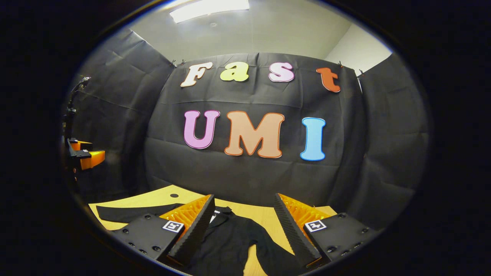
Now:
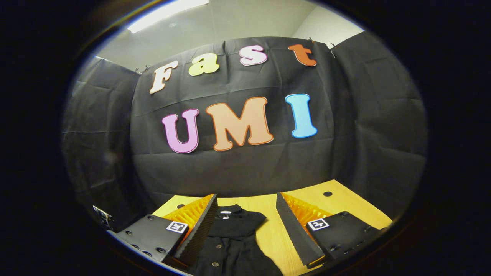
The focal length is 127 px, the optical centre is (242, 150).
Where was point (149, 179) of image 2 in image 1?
[156, 163]
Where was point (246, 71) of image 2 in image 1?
[272, 86]
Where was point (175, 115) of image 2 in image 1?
[198, 112]
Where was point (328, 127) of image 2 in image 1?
[336, 155]
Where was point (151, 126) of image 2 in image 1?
[173, 116]
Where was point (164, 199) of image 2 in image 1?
[160, 185]
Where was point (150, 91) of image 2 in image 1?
[181, 84]
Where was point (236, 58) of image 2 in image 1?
[266, 72]
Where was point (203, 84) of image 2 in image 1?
[230, 90]
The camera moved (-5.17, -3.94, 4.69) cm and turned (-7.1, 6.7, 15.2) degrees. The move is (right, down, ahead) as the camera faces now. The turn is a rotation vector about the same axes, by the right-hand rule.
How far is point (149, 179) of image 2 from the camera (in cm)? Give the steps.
Same point in image 1: (156, 163)
Lens distortion: too large to triangulate
Depth by eye ≈ 85.2 cm
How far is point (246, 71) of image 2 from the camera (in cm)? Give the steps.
Same point in image 1: (272, 86)
Lens distortion: too large to triangulate
Depth by eye ≈ 72.8 cm
